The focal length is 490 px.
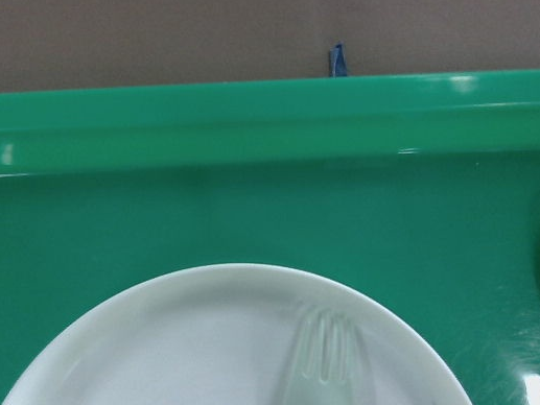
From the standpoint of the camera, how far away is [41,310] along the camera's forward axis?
0.621 ft

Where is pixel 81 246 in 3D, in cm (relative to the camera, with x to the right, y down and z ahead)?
(-7.5, 1.8, 19.3)

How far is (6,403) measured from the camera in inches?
6.72

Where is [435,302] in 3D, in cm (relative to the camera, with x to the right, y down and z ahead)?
(6.7, 4.0, 19.8)

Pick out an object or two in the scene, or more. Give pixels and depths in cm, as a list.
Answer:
- pale white-grey fork [329,392]: 18.2 cm

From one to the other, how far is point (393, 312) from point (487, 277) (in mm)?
42

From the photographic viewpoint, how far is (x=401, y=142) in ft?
0.65

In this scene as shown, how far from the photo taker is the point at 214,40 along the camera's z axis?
20.5 cm

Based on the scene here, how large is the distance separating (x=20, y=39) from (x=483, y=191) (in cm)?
20.3

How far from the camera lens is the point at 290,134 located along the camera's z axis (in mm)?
191

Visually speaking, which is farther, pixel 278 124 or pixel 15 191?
pixel 15 191

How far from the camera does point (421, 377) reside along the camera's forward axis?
0.18 meters

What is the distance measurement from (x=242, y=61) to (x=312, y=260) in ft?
0.29

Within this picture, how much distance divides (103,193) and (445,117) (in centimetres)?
13.6

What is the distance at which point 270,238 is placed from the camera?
197 millimetres

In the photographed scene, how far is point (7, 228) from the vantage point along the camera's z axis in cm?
19.1

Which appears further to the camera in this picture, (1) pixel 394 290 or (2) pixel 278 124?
(1) pixel 394 290

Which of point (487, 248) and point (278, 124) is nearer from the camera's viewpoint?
point (278, 124)
